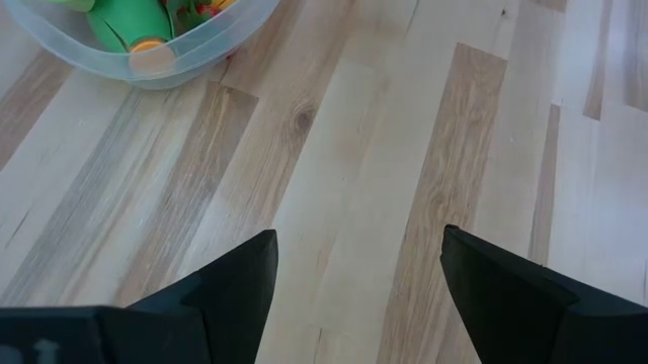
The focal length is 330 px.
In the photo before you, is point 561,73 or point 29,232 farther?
point 561,73

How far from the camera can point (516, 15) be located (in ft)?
0.966

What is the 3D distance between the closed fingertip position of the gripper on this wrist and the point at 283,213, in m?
0.121

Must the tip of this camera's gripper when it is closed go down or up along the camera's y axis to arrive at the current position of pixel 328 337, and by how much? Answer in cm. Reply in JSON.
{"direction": "down", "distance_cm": 7.7}

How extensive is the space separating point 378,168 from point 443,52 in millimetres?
121

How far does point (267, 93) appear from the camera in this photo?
24.7cm

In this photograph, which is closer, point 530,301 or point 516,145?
point 530,301

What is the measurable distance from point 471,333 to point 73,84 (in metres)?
0.287

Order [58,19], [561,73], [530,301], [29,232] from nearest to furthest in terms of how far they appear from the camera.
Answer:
[530,301] < [29,232] < [58,19] < [561,73]

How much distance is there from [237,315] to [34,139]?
0.781ft

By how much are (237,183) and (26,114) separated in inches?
6.02

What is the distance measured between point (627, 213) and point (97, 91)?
40.8cm

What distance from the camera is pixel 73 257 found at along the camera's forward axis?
0.662 feet

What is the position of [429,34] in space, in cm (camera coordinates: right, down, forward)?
(8.8, -13.0, 27.8)

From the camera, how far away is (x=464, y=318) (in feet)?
0.299

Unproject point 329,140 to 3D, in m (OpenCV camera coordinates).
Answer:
(0.002, -0.033, 0.242)

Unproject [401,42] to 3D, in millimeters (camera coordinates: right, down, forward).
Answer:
(62, -120, 273)

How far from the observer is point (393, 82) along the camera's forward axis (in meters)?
0.261

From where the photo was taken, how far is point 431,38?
277mm

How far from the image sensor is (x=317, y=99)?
0.250 m

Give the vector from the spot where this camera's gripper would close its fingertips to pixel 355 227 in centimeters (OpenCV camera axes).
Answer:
(0.9, 1.0, 11.6)

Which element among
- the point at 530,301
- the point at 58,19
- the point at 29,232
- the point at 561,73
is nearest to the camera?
the point at 530,301

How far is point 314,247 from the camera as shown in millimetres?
219

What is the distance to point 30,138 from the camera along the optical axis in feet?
0.718

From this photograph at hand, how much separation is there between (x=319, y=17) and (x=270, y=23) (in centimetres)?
4.1

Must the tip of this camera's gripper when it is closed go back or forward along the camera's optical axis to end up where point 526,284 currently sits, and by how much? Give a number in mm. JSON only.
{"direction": "back", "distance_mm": 44}

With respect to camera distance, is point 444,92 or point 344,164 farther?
point 444,92
